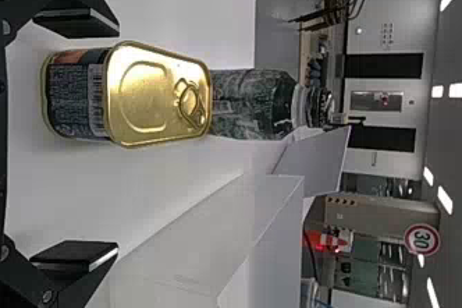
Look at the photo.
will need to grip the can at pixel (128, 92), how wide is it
55 millimetres.
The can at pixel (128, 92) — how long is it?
111 millimetres.
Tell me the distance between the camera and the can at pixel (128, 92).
160 millimetres.
